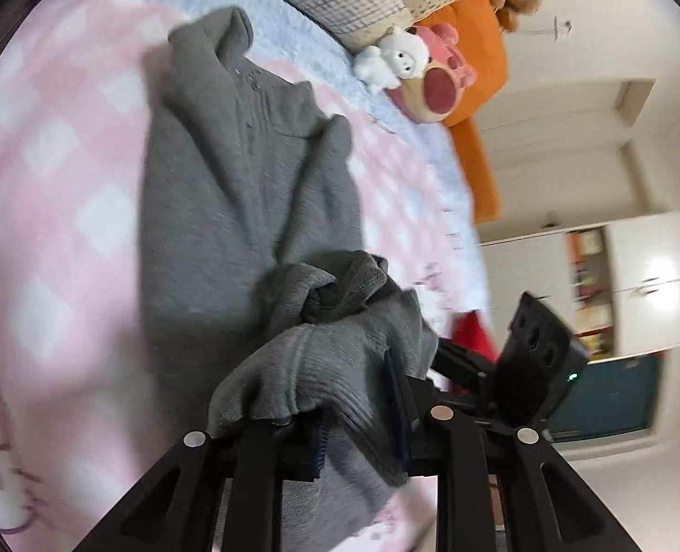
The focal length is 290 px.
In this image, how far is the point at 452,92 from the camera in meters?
0.610

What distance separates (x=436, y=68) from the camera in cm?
52.9

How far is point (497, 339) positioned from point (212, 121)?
84.70 inches

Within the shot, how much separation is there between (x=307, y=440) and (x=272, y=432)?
1.0cm

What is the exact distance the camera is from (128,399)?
0.100 metres

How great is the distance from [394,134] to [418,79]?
0.180 metres

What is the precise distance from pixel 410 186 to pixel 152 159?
0.478 metres

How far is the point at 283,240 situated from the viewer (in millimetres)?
206

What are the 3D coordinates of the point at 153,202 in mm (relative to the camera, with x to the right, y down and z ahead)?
(-105, -42, 133)

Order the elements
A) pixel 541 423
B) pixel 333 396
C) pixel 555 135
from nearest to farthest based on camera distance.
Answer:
pixel 333 396
pixel 541 423
pixel 555 135

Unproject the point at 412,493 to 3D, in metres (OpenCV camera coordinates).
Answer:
(0.099, 0.307, 0.312)

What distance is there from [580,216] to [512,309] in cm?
104.9

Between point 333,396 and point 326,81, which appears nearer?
point 333,396

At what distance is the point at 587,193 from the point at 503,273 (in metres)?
1.129

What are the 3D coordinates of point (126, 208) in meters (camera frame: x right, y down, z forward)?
(-0.118, -0.039, 0.124)

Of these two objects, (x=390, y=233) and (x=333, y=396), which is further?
(x=390, y=233)

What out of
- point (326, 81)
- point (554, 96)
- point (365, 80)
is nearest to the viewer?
point (326, 81)

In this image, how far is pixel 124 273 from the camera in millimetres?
117

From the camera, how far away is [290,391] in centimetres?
7.9

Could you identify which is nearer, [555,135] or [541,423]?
[541,423]

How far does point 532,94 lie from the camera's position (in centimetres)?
126.2

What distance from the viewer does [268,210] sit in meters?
0.203

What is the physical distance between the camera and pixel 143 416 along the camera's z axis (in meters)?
0.104
